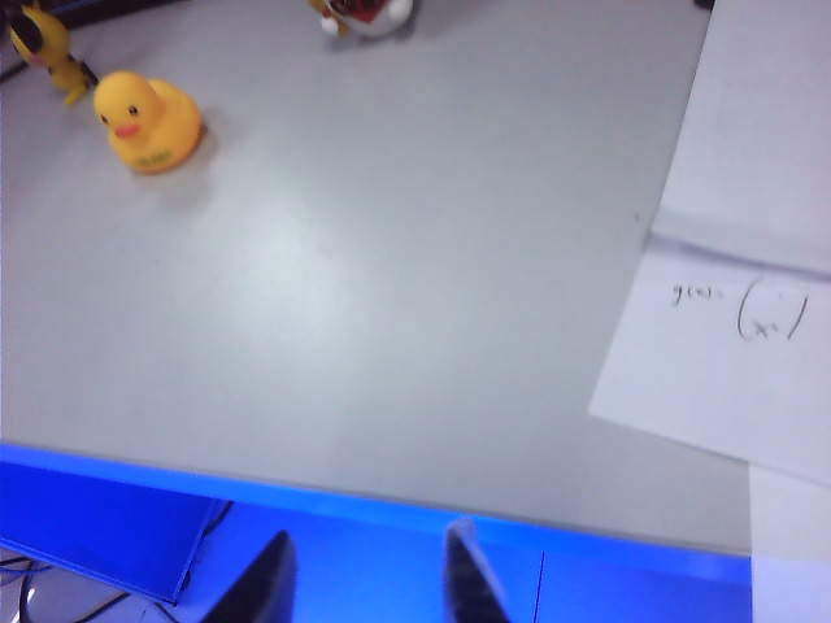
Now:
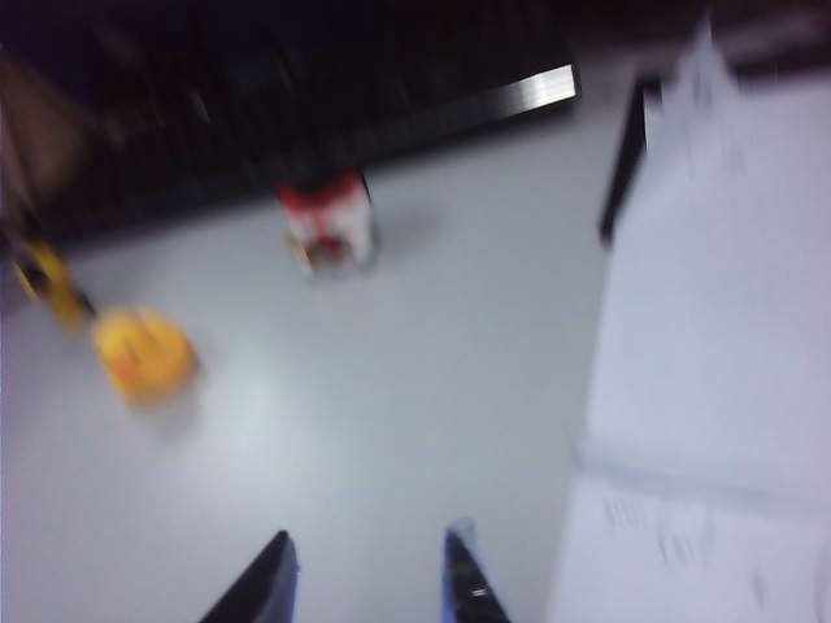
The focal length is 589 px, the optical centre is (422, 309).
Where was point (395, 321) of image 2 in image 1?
[433, 90]
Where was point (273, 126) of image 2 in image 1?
out of view
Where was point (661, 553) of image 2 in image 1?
[738, 333]
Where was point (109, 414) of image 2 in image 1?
[113, 185]
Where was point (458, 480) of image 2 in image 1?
[500, 256]
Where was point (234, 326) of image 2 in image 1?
[247, 96]
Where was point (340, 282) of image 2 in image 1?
[370, 49]
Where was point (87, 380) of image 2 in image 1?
[89, 151]
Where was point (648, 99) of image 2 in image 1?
out of view
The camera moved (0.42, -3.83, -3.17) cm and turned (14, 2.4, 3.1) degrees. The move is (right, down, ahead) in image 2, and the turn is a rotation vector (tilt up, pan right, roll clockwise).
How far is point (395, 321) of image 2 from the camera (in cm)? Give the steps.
Match in image 1: (433, 90)
Lens distortion: small
Corrected for the turn = (433, 90) rotated by (-14, -2.4, -3.1) degrees = (401, 243)
Shift in y = 243 − 321 = -78 px
Pixels from centre = 243 − 309 = -66 px
Depth = (focal length × move down − pixels from centre × move ahead) ÷ shift = (589 × (-3.83) − (-66) × (-3.17)) ÷ (-78) = (-2255.87 − 209.22) ÷ (-78) = -2465.09 ÷ (-78) = 31.6 cm
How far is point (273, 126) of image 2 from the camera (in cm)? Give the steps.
Match in image 1: out of view, so can't triangulate
Estimated depth ≈ 46.6 cm
